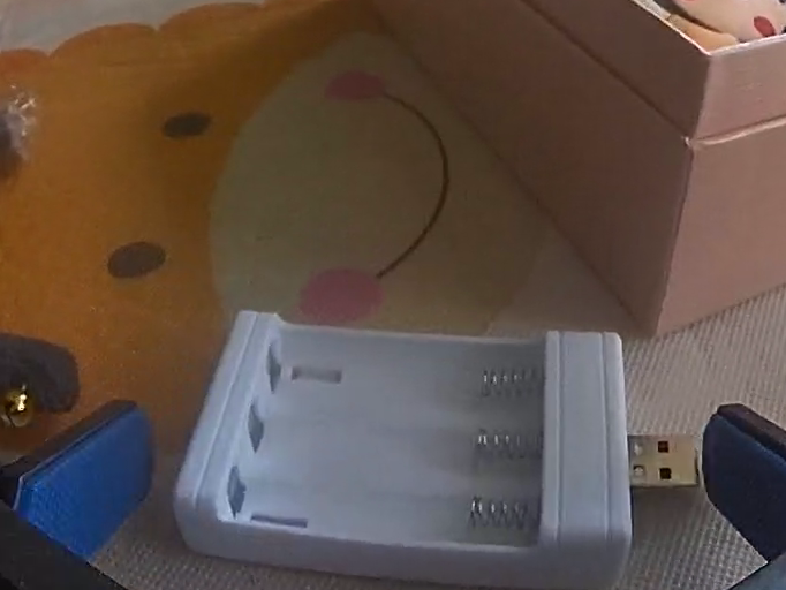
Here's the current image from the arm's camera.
[INFO] pixel of the white battery charger: [412, 456]
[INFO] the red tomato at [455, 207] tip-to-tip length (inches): Not in frame
